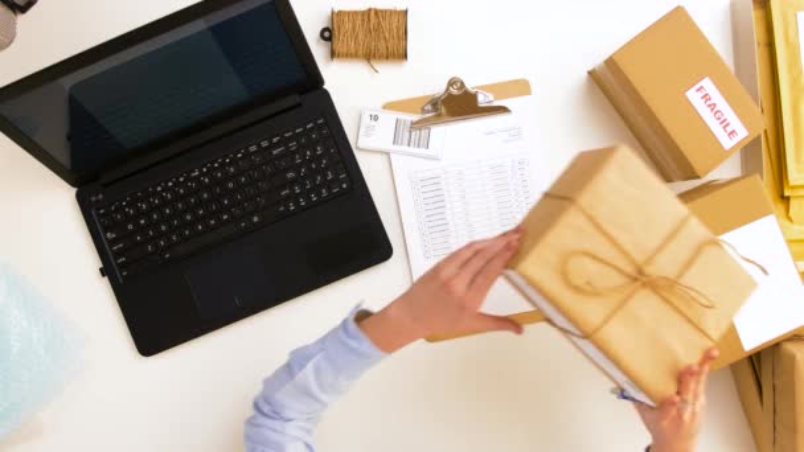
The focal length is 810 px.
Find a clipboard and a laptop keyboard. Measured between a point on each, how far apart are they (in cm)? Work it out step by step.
Clipboard: at (499, 94), depth ≈ 113.5 cm
Laptop keyboard: at (225, 197), depth ≈ 109.7 cm
Gap in the image plane ≈ 40.4 cm
Depth gap = 113.5 − 109.7 = 3.8 cm
Total distance = √(gap in the image plane² + depth gap²) = √(40.4² + 3.8²) = 40.6 cm
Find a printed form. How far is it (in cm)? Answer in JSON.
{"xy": [471, 192], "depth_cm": 112.2}
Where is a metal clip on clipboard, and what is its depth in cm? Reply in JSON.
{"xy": [458, 105], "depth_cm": 112.5}
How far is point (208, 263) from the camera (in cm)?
110.8
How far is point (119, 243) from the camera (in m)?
1.110
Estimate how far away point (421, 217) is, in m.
1.119
